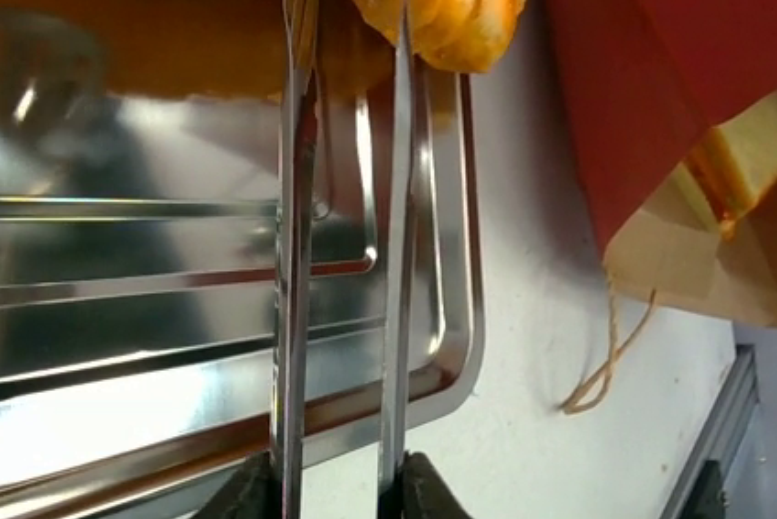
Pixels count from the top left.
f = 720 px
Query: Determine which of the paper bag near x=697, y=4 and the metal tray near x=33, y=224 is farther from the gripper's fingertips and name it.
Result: The paper bag
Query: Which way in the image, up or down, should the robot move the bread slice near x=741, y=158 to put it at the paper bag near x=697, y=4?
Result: Up
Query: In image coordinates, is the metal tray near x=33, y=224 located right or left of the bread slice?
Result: Left
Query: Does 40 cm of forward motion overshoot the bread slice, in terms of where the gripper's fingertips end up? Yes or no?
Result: Yes
